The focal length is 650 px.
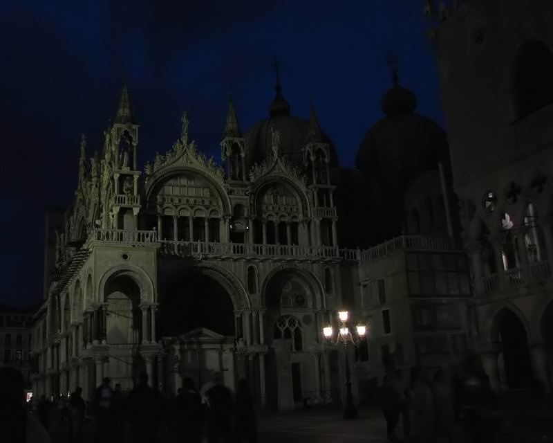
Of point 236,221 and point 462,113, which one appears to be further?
point 236,221

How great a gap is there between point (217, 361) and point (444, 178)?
17.5 metres

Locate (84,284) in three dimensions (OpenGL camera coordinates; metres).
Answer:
(-10.47, -3.45, -35.56)

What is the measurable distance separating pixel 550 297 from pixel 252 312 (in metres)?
16.0

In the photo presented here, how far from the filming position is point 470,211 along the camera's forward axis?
32219 millimetres

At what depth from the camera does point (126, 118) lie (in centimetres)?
3700

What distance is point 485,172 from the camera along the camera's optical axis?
3067 centimetres

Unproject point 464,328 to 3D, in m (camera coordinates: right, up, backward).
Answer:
(10.13, -5.74, -35.03)

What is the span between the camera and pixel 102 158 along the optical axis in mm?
42250

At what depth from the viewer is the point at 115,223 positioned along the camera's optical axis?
35.4 m

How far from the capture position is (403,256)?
1372 inches

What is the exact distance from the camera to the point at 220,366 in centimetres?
3584

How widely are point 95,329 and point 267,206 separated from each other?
1297 cm

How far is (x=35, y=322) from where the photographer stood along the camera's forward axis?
60.5m

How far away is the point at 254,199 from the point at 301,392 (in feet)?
38.3

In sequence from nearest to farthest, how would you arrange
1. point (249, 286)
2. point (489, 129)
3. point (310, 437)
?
point (310, 437)
point (489, 129)
point (249, 286)

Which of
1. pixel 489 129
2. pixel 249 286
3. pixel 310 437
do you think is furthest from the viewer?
pixel 249 286

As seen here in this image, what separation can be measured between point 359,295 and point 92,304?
15.7 metres

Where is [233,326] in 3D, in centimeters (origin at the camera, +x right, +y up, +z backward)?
(-245, -604, -3756)

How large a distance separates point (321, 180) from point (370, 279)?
743cm

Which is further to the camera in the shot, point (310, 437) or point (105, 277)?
point (105, 277)

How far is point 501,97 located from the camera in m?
30.0

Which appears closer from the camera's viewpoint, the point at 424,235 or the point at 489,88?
the point at 489,88
